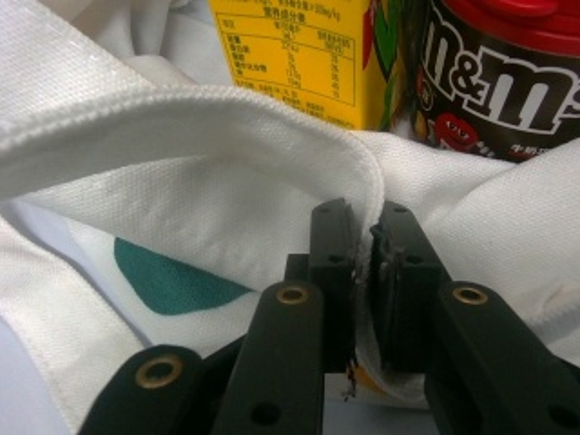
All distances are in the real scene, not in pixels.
Please compute the straight-line distance between pixel (124,185) and pixel (122,75).
about 1.0 inches

Depth estimate for pixel (332,281), please.
about 2.8 inches

Could you figure out which of pixel (124,185) and pixel (470,285) is farther away?
pixel (124,185)

Please tell me the depth of pixel (122,75) as seen from the camera.
about 3.7 inches

Calculate the distance from pixel (332,281) to pixel (377,269).
about 0.5 inches

